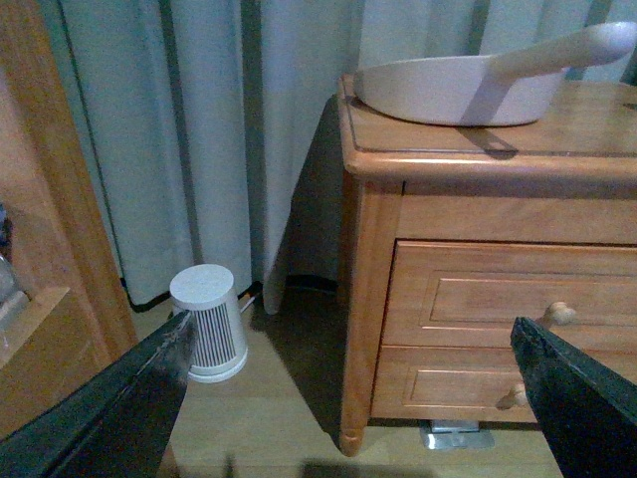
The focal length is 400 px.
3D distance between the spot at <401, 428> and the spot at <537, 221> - 458 mm
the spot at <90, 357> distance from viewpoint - 385 mm
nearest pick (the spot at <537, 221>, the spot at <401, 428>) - the spot at <537, 221>
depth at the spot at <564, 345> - 89 mm
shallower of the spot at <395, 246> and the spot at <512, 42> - the spot at <395, 246>
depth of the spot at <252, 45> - 648 mm
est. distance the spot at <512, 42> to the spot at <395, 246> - 473 mm
